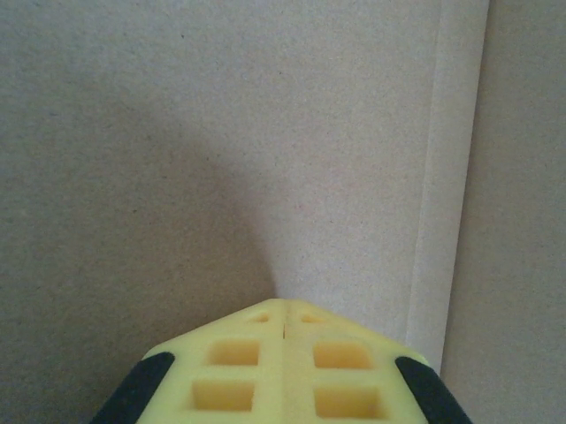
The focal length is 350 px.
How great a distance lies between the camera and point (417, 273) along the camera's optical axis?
155 millimetres

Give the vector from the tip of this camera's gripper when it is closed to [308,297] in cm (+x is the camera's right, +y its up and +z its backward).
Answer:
(0.7, 0.3, -1.1)

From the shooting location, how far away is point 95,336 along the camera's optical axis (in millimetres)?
67

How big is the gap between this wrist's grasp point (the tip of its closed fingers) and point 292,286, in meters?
0.010

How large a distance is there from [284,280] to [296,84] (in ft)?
0.177

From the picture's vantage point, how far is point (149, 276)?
0.072 m

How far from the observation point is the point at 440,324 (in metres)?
0.182

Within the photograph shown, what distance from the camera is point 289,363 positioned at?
0.203 ft

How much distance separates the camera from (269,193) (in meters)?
0.090

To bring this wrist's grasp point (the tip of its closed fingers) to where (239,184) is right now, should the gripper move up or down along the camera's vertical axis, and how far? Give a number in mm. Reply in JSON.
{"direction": "up", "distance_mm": 36}

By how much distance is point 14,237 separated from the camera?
56 mm

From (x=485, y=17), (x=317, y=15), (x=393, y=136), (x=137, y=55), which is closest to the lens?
(x=137, y=55)

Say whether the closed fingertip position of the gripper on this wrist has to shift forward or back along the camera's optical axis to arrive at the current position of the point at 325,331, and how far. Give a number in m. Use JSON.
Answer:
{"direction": "back", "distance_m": 0.022}

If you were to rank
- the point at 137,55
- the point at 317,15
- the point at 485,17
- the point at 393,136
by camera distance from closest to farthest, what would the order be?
the point at 137,55
the point at 317,15
the point at 393,136
the point at 485,17

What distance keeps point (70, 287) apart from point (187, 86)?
45mm

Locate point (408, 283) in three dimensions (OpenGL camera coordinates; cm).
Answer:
(5.5, -3.2, -15.0)

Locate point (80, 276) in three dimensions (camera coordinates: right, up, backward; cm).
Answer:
(-3.7, -1.2, -6.3)

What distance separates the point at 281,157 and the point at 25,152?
0.181 ft

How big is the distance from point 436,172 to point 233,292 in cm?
11.1

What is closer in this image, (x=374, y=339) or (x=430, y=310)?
(x=374, y=339)

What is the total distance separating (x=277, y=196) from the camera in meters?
0.092

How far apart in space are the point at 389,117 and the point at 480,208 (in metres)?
0.086

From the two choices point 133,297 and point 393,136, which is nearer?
point 133,297

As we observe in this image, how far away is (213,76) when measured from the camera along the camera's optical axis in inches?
2.96

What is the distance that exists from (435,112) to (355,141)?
5.6 cm

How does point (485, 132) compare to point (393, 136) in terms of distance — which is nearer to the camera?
point (393, 136)

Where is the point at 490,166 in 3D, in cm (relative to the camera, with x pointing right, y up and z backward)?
(10.2, 2.2, -16.8)
